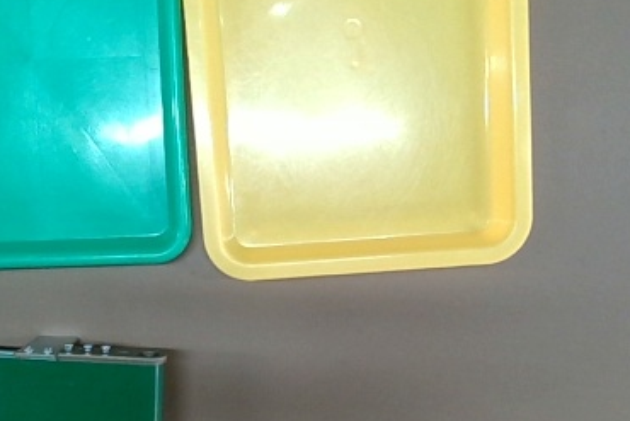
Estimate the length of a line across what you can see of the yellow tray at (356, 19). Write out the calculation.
Real size ~ 26.4 cm
Opposite edges: (191, 73), (528, 65)
Apparent size = sqrt((528 - 191)**2 + (73 - 65)**2) = 337 px
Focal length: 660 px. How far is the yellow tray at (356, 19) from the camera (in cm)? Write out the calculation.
Depth = focal length * real size / apparent size = 660 * 26.4 / 337 = 51.7 cm
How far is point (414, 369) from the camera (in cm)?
57.3
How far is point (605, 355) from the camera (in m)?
0.57
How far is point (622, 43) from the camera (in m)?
0.54
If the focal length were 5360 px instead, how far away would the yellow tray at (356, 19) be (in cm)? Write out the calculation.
Depth = focal length * real size / apparent size = 5360 * 26.4 / 337 = 419.9 cm
